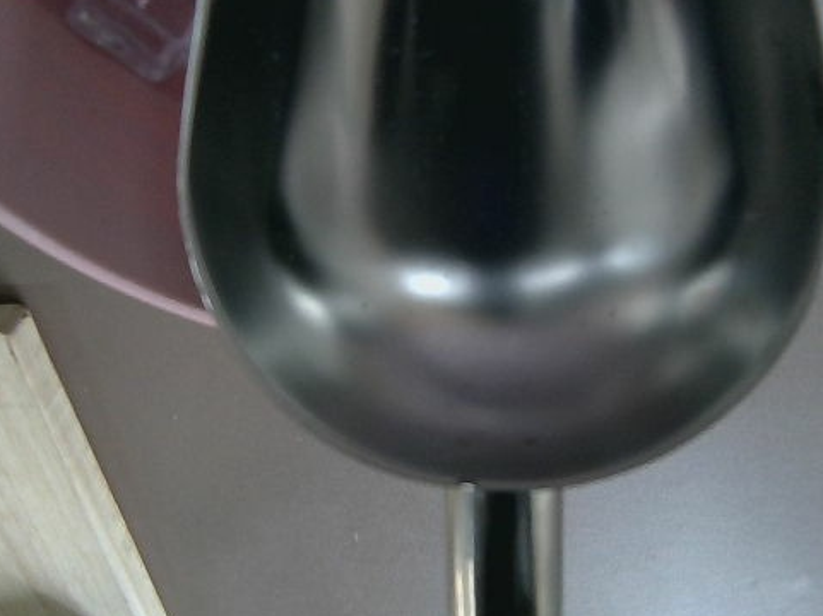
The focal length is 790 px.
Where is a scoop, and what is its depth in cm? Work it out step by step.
Location: (512, 214)
Opposite edges: (197, 282), (815, 282)
Apparent span = 815 - 197 = 618 px
True span ≈ 10.1 cm
Distance from the camera = focal length · true span / apparent span = 790 · 10.1 / 618 = 12.9 cm
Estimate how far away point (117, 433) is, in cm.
29.4
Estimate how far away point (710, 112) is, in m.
0.132
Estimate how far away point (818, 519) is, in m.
0.326
